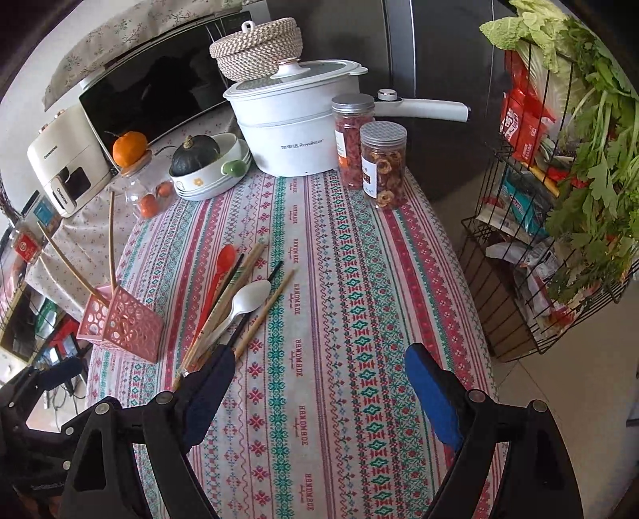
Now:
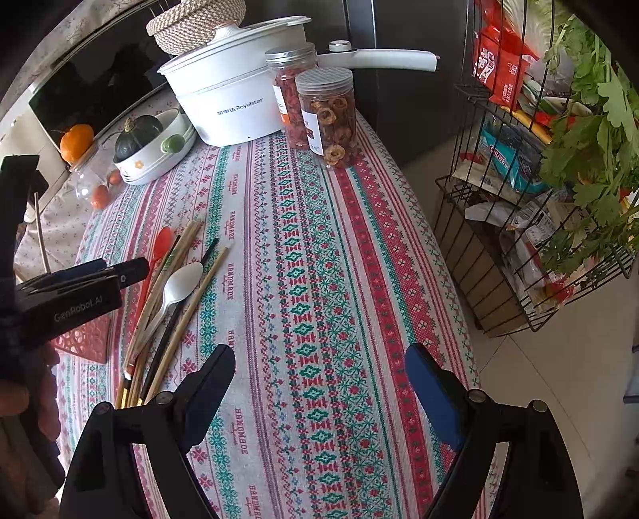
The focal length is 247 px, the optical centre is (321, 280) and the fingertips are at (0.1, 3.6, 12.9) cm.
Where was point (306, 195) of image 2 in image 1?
[361, 231]
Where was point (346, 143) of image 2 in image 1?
[395, 189]
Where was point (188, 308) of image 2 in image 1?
[256, 319]
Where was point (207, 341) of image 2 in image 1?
[275, 348]
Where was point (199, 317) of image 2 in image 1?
[266, 327]
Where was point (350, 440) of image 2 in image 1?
[397, 430]
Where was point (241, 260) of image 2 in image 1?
[306, 281]
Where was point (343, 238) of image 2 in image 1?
[393, 270]
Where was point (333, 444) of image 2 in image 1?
[384, 433]
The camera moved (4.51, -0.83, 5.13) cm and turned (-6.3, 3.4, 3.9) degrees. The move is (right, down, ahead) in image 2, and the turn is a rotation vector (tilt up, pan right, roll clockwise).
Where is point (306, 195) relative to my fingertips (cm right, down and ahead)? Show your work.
Same point in image 1: (361, 231)
Lens distortion: small
Without the rotation = (361, 231) rotated by (6.3, -3.4, -3.9) degrees = (343, 200)
Disparity in x = 343 - 306 = 37 px
Pixels from centre = 343 - 321 = 22 px
Depth = (focal length * move right - pixels from centre * move ahead) / disparity = (247 * 4.51 - 22 * 5.13) / 37 = (1113.97 - 112.86) / 37 = 1001.11 / 37 = 27.1 cm
Right of the camera: about -1.7 cm
Down from the camera: about -9.8 cm
Offset = (right, down, depth) - fingertips = (-1.7, -9.8, 27.1) - (0.1, 3.6, 12.9) = (-1.8, -13.4, 14.2) cm
If I closed now, would that point be between the fingertips? no
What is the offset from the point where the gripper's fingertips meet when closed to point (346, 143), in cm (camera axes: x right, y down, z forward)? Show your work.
Same point in image 1: (395, 189)
Lens distortion: too large to triangulate
Estimated depth: about 24.3 cm
Right of the camera: about 2.8 cm
Down from the camera: about -15.2 cm
Offset = (right, down, depth) - fingertips = (2.8, -15.2, 24.3) - (0.1, 3.6, 12.9) = (2.7, -18.8, 11.4) cm
If I closed now, would that point be between the fingertips? no
